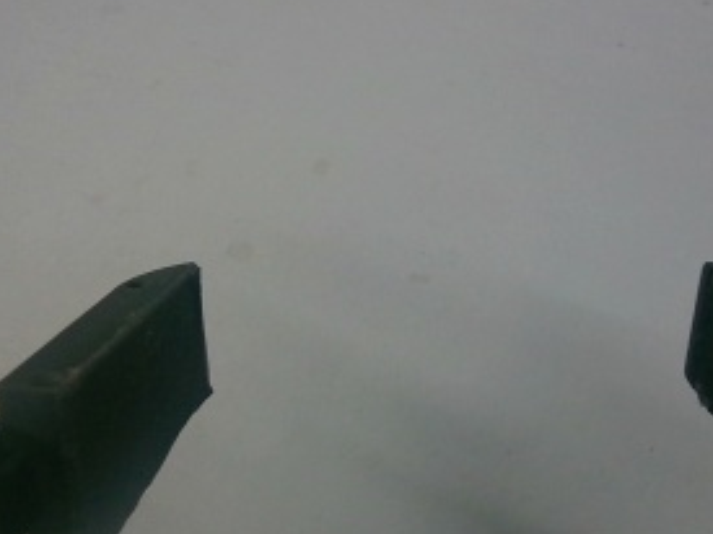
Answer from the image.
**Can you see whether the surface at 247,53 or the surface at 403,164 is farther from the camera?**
surface at 247,53

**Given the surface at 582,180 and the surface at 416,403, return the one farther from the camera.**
surface at 582,180

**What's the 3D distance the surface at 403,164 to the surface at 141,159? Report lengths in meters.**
0.10

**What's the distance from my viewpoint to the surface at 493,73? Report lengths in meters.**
0.22

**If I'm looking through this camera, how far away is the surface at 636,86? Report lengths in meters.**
0.21

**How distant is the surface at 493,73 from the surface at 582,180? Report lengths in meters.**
0.06

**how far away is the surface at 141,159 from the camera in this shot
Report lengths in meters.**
0.22

